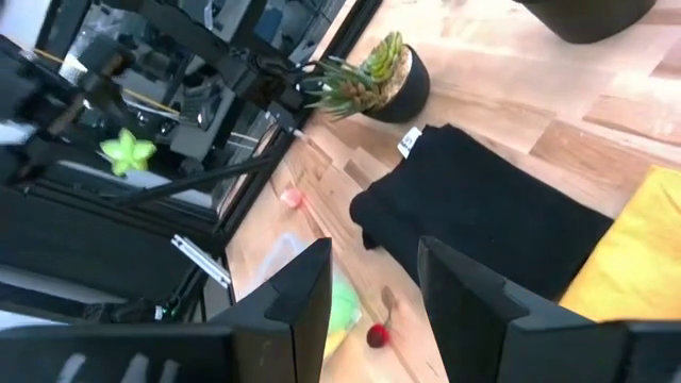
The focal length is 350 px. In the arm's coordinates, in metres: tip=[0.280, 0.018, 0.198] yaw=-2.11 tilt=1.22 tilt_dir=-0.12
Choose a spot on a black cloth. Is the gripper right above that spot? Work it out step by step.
Black cloth: at (454, 196)
Where the gripper would land: (610, 355)
Error right in the picture ≈ -0.065 m
Error up in the picture ≈ 0.154 m
Picture right, in the arm's axes = (cos(yaw), sin(yaw)) = (cos(-2.11), sin(-2.11)) = (-0.513, -0.858)
Picture up, in the arm's axes = (-sin(yaw), cos(yaw)) = (0.858, -0.513)
Move = error right * picture right + error up * picture up = -0.065 * (-0.513, -0.858) + 0.154 * (0.858, -0.513) = (0.165, -0.023) m
New position = tip + move = (0.280, 0.018) + (0.165, -0.023) = (0.445, -0.005) m
Distance to move = sqrt(0.165^2 + (-0.023)^2) = 0.167 m
Lined up (within 0.02 m)? 0.167 >= 0.02, so no
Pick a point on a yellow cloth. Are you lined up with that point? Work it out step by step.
Yellow cloth: at (625, 287)
Where the gripper would land: (610, 355)
Error right in the picture ≈ 0.027 m
Error up in the picture ≈ 0.033 m
Picture right, in the arm's axes = (cos(yaw), sin(yaw)) = (cos(-2.11), sin(-2.11)) = (-0.513, -0.858)
Picture up, in the arm's axes = (-sin(yaw), cos(yaw)) = (0.858, -0.513)
Move = error right * picture right + error up * picture up = 0.027 * (-0.513, -0.858) + 0.033 * (0.858, -0.513) = (0.014, -0.040) m
New position = tip + move = (0.280, 0.018) + (0.014, -0.040) = (0.294, -0.022) m
Distance to move = sqrt(0.014^2 + (-0.040)^2) = 0.042 m
Lined up (within 0.02 m)? 0.042 >= 0.02, so no
